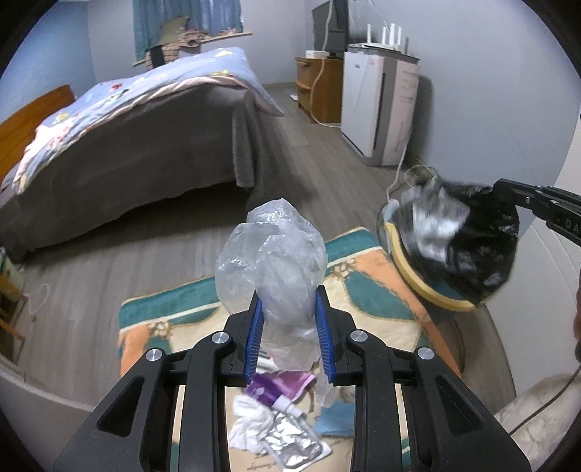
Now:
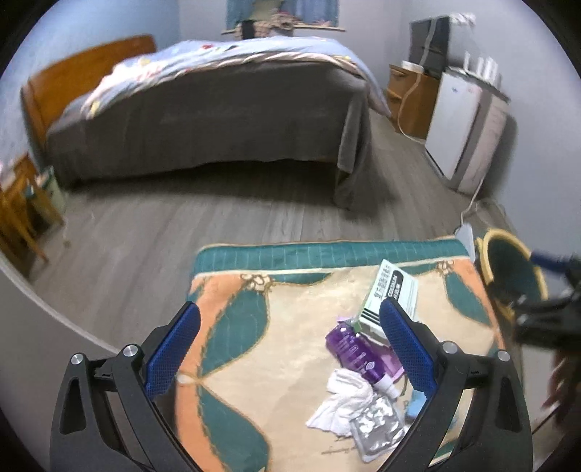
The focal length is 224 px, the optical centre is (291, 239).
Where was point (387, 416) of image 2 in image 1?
[295, 434]
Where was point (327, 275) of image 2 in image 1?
[215, 310]
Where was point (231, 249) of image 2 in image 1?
[139, 302]
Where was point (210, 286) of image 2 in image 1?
[128, 339]
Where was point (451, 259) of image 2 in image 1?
[351, 257]
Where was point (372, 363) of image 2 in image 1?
[261, 389]
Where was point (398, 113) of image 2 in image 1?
[309, 104]
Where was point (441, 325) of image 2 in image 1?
hidden
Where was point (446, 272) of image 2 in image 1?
[346, 274]
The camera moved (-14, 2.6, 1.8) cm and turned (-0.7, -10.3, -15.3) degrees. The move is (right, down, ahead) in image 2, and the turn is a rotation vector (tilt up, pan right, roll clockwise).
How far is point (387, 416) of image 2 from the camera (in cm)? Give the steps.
In image 1: (295, 434)
Lens distortion: too large to triangulate
Depth by eye ≈ 19.0 cm
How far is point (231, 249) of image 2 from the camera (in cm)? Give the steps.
In image 1: (139, 302)
Lens distortion: too large to triangulate
Depth by eye ≈ 36.1 cm
